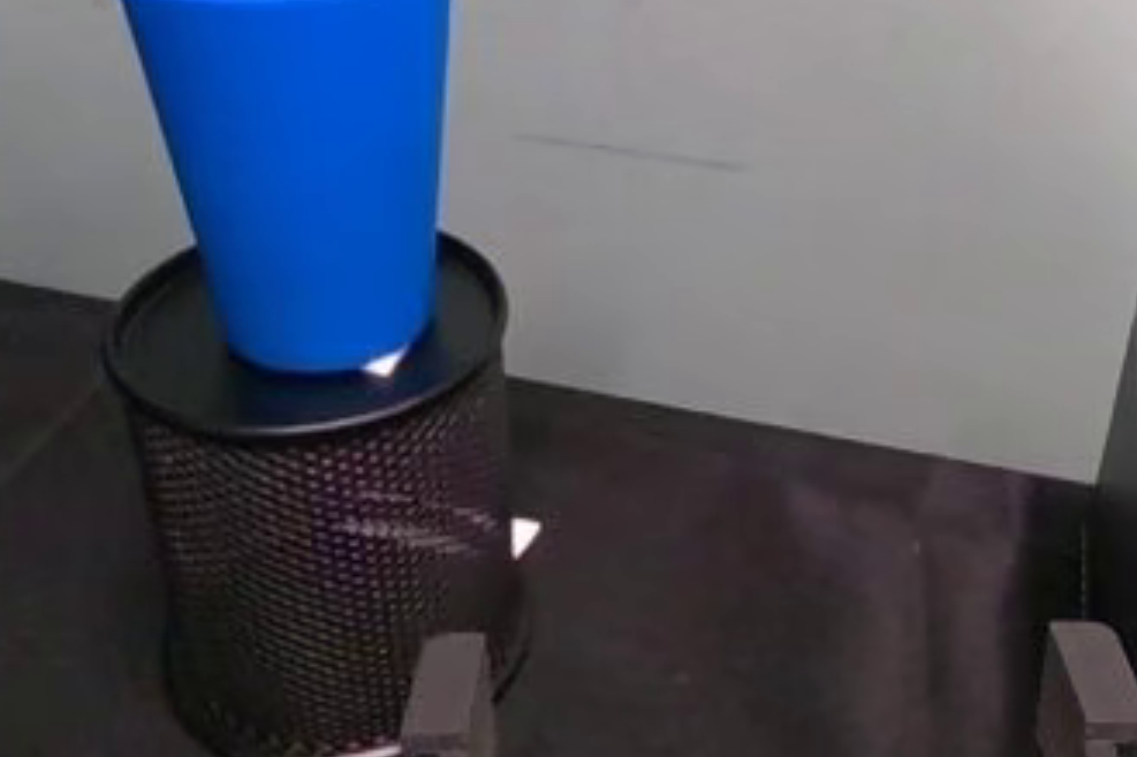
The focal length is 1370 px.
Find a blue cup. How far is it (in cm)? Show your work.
Location: (292, 25)
Edges: (167, 139), (440, 139)
Size in pixels = 440 - 167 = 273 px
True size: about 5.0 cm
Distance from the camera = focal length * true size / size in pixels = 1370 * 5.0 / 273 = 25.1 cm
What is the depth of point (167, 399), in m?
0.263
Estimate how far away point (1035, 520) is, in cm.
38.4
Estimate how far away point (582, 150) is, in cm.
70.7
